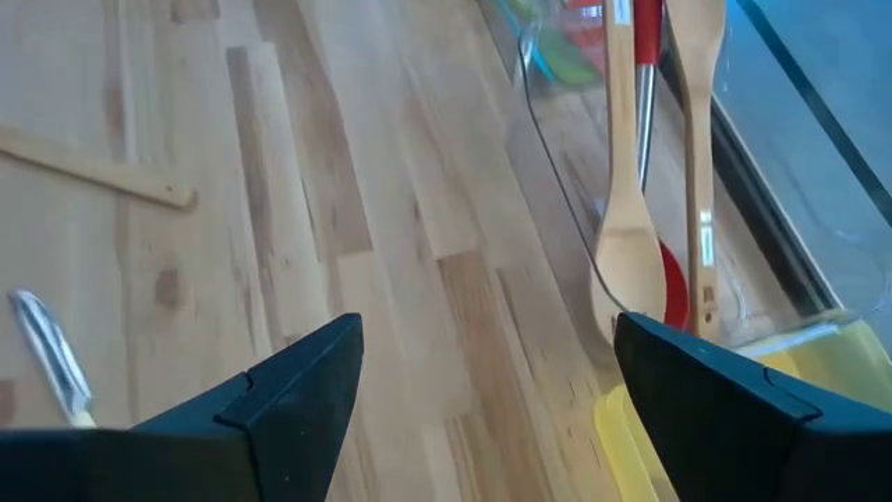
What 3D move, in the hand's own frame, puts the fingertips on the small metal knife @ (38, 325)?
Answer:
Move 0.302 meters to the left, 0.102 meters down and 0.178 meters forward.
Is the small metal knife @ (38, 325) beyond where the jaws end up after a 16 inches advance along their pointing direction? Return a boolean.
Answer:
false
